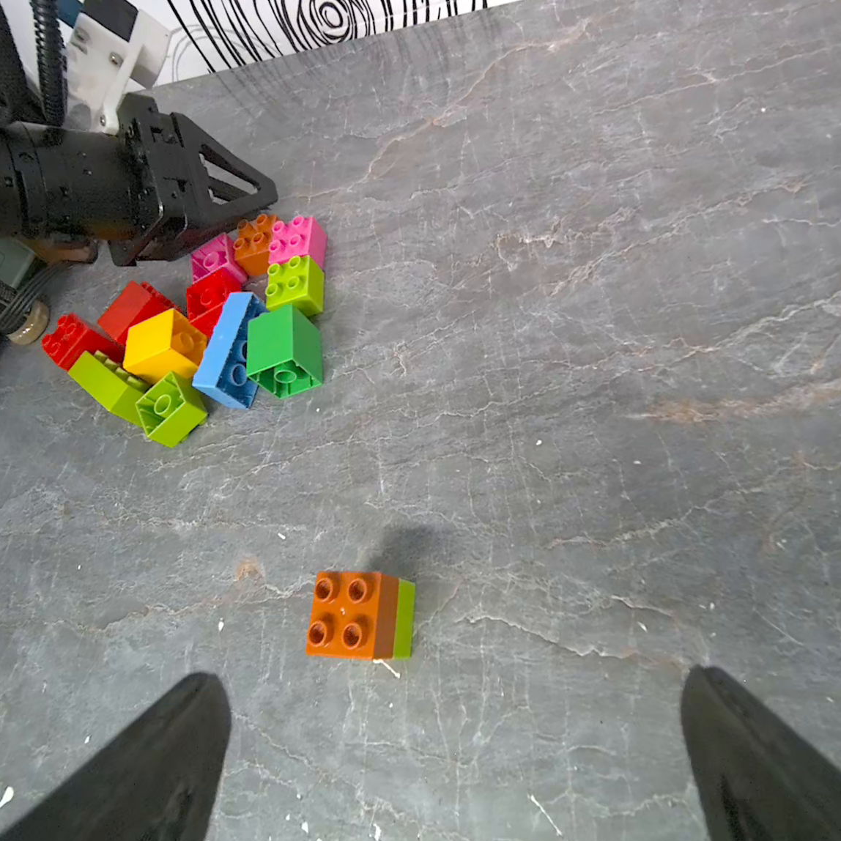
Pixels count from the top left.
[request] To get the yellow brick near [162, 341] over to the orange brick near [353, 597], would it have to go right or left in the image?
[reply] right
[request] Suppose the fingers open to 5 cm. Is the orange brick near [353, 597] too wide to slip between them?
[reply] no
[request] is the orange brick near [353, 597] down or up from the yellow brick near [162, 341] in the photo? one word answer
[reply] down
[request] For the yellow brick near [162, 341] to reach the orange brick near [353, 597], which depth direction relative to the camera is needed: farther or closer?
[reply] closer
